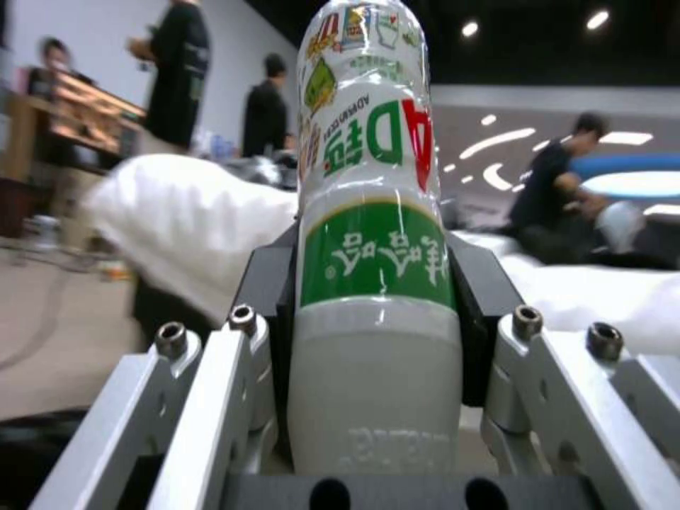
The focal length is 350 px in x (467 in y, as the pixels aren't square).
The spot at (148, 234) or the spot at (661, 266): which one is farther away from the camera?
The spot at (148, 234).
Is it the spot at (174, 241) or the spot at (552, 288) that's closer to the camera?
The spot at (552, 288).
distance from the spot at (189, 314) to the spot at (174, 241) in cm?
12.4 cm.
From this vantage point, how far off is the spot at (189, 314) in cm?
76.0 cm.
Which is closest to the camera between the spot at (206, 217) and the spot at (654, 273)?
The spot at (654, 273).
Judging from the image, how far is the spot at (206, 217) from the spot at (654, 273) in cm?
70.0 cm.
